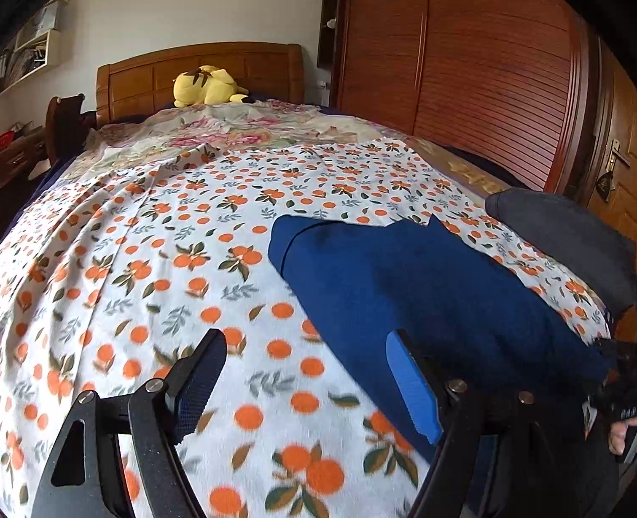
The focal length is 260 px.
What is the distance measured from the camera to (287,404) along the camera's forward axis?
158 millimetres

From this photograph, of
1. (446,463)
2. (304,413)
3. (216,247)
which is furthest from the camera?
(216,247)

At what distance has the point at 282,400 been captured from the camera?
16.1cm

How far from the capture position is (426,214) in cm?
42.1

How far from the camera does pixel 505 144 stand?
0.66 m

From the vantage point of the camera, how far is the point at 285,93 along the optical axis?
63.25 inches

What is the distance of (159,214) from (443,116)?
1.03m

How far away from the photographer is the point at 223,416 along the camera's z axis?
5.69 inches

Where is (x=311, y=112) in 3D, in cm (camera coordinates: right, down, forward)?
(-2.8, -78.1, 123.2)

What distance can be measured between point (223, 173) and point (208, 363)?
19.60 inches

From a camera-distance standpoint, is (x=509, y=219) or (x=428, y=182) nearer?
(x=509, y=219)

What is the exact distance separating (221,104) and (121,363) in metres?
1.44

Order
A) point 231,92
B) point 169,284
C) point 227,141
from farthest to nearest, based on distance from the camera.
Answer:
point 231,92, point 227,141, point 169,284

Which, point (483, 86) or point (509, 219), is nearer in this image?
point (509, 219)

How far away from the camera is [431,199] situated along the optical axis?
0.48 meters

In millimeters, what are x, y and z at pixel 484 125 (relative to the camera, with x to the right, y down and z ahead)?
(600, -481, 701)

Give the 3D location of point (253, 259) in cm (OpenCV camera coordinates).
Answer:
(-7.4, 0.0, 28.9)

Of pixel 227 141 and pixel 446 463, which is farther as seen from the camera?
pixel 227 141

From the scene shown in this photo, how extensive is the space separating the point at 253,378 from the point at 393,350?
114 millimetres

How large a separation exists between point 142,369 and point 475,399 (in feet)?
0.72

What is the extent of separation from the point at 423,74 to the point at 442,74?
4.00 inches

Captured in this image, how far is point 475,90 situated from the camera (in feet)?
2.20

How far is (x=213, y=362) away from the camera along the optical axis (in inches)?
3.68
